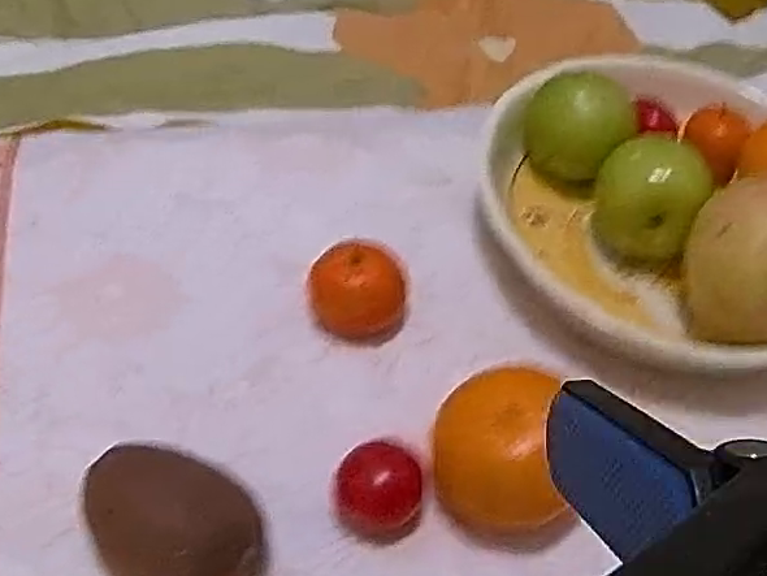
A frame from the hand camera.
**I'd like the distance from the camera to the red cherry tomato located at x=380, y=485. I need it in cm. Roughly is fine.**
31 centimetres

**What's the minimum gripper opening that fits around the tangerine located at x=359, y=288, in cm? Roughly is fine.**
4 centimetres

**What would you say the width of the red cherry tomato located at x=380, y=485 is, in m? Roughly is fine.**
0.03 metres

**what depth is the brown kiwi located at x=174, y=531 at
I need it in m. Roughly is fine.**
0.28 metres

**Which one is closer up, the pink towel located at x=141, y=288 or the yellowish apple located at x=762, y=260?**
the yellowish apple

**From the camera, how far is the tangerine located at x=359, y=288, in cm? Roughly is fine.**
37 centimetres

